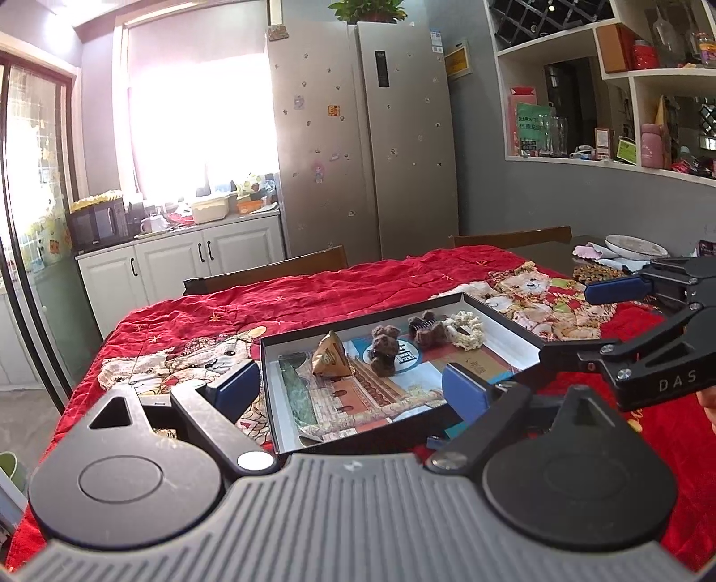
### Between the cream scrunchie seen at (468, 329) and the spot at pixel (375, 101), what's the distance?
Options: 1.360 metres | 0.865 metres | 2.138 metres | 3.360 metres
1.360 metres

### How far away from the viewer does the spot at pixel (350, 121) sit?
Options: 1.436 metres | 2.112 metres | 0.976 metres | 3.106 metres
1.436 metres

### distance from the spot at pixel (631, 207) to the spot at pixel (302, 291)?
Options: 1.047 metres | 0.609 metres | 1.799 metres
1.047 metres

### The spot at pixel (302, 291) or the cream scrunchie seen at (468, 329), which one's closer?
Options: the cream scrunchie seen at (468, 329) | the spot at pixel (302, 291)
the cream scrunchie seen at (468, 329)

